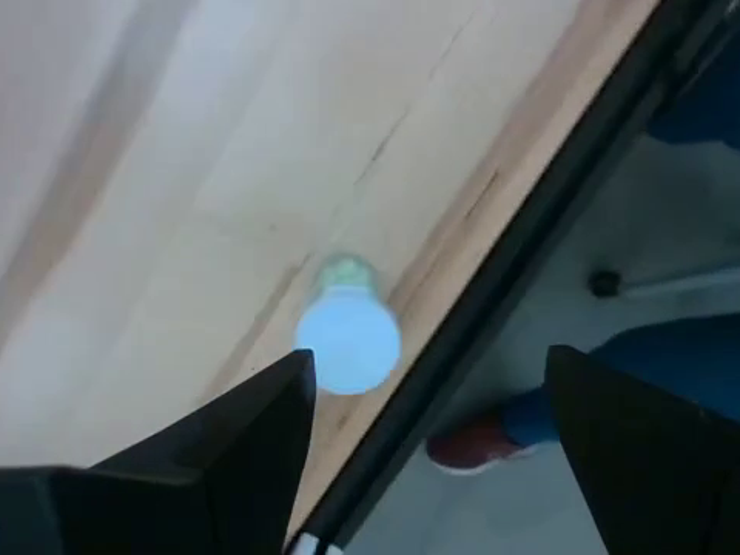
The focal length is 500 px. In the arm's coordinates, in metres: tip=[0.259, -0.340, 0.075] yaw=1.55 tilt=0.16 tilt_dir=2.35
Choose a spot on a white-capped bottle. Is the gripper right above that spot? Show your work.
White-capped bottle: pixel (346, 332)
Where the gripper would land: (385, 285)
Error right in the image: about -0.017 m
Error up in the image: about 0.003 m
Image right, in the arm's axes = (cos(yaw), sin(yaw)) = (cos(1.55), sin(1.55)) = (0.021, 1.000)
Image up, in the arm's axes = (-sin(yaw), cos(yaw)) = (-1.000, 0.021)
Move = error right * image right + error up * image up = -0.017 * (0.021, 1.000) + 0.003 * (-1.000, 0.021) = (-0.003, -0.017) m
New position = tip + move = (0.259, -0.340) + (-0.003, -0.017) = (0.256, -0.357) m
Distance to move = sqrt((-0.003)^2 + (-0.017)^2) = 0.017 m
Lined up (within 0.02 m)? 0.017 < 0.02, so yes
